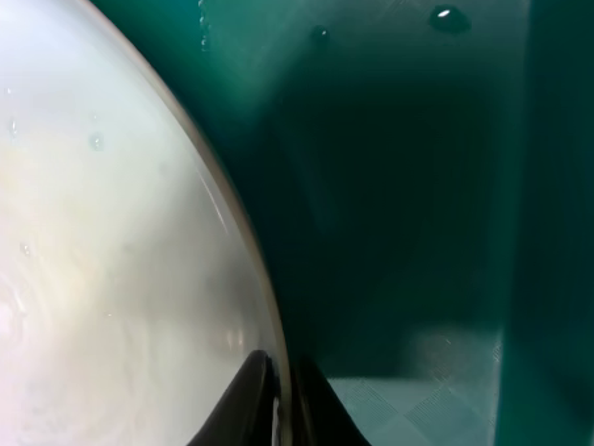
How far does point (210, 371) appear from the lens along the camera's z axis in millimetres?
100

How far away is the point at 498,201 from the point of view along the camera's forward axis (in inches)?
3.21

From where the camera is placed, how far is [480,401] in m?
0.10

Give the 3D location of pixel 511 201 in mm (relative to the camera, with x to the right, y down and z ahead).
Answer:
(40, -4, 81)

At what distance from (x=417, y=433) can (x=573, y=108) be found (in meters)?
0.08

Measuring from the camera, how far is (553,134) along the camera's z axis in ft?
0.25

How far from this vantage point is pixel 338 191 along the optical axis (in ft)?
0.28

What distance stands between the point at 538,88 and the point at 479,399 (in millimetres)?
65

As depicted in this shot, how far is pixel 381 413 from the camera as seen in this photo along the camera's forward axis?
3.98 inches

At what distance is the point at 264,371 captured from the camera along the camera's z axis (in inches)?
3.23

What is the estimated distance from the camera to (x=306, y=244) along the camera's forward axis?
0.300ft

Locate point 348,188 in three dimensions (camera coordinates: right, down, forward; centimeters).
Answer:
(1.0, -0.7, 8.6)

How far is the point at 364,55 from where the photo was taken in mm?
78

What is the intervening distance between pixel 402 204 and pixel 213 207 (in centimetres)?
3.9

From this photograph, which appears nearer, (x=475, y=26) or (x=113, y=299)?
(x=475, y=26)

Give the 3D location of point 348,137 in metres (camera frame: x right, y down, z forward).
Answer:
(0.010, -0.017, 0.083)

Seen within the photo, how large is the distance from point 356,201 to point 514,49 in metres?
0.04

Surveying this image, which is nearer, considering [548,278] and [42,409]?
[548,278]

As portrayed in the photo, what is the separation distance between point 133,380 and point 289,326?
0.04m

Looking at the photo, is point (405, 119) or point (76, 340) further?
point (76, 340)

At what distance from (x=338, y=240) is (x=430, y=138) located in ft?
0.09
